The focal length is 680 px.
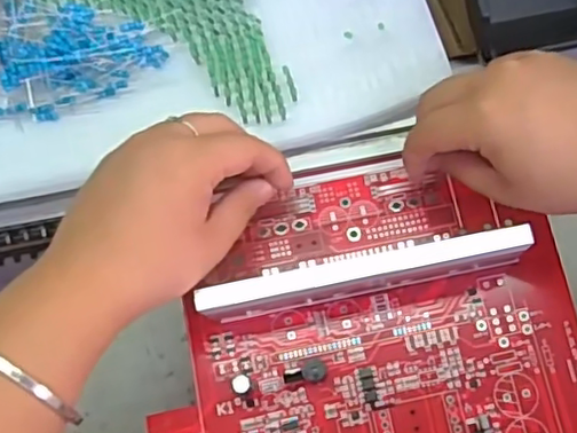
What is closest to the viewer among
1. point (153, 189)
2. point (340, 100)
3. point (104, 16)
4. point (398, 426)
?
point (153, 189)

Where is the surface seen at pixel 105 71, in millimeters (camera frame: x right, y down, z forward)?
(-97, -77, 393)

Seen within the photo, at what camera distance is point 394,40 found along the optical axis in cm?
36.2

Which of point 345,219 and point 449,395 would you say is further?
point 345,219

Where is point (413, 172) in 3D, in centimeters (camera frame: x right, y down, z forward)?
(6.4, -2.2, 34.7)

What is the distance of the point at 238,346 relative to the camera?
1.160ft

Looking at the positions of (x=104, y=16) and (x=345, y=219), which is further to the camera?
(x=104, y=16)

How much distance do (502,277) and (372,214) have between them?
3.04 inches

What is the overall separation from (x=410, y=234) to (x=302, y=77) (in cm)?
10.1

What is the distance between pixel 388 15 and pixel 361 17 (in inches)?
0.57

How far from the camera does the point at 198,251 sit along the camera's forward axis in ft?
1.010

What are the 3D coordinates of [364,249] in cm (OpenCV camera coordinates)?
(4.1, 1.8, 36.4)

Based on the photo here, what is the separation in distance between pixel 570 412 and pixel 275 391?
0.492 ft

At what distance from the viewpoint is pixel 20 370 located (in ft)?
0.878

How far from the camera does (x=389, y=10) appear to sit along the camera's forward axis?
362mm

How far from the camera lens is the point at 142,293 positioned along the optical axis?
0.984ft

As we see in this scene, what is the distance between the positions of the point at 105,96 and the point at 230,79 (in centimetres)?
6.8

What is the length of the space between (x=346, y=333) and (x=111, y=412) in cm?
19.2

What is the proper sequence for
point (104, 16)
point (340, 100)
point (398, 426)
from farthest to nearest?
point (104, 16)
point (340, 100)
point (398, 426)

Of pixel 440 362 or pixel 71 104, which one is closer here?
pixel 440 362

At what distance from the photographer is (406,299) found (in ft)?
1.154

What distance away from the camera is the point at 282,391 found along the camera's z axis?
344 mm

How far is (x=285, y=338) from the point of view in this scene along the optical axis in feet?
1.157
